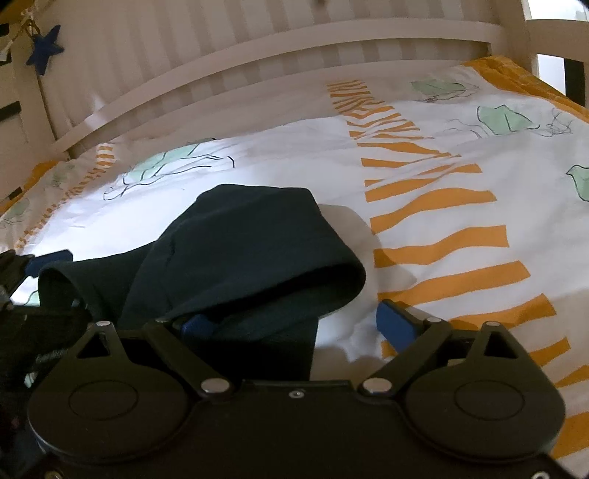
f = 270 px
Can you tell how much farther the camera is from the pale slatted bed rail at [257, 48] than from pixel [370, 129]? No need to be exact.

28 cm

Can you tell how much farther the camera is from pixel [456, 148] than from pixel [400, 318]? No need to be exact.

15 cm

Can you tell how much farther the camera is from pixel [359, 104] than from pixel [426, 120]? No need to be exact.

14 cm

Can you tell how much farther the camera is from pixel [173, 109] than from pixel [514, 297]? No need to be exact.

67 cm

